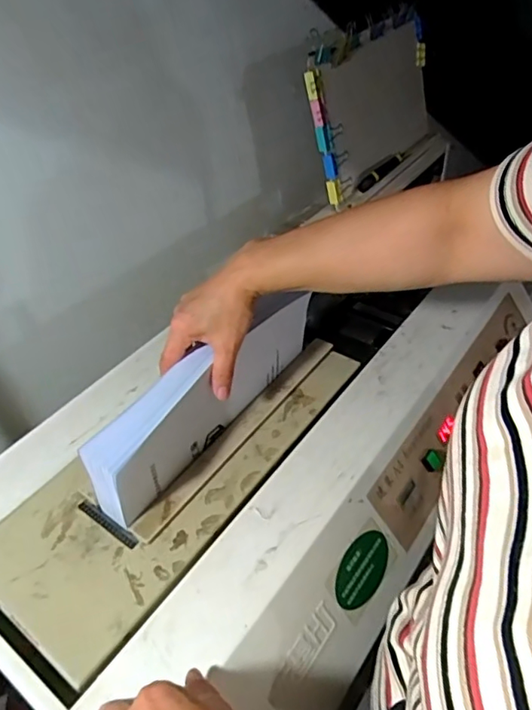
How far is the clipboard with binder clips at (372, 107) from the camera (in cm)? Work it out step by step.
Edge pixels: (350, 19), (383, 184)
Actual span ≈ 31.0 cm
Apparent span = √((383 - 350)² + (184 - 19)²) = 168 px
Focal length ≈ 540 px
Distance from the camera = focal length × actual span / apparent span = 540 × 31.0 / 168 = 99.6 cm
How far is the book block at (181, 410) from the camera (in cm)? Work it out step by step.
Edge pixels: (305, 292), (97, 504)
Actual span ≈ 30.9 cm
Apparent span = √((305 - 97)² + (504 - 292)²) = 297 px
Distance from the camera = focal length × actual span / apparent span = 540 × 30.9 / 297 = 56.2 cm
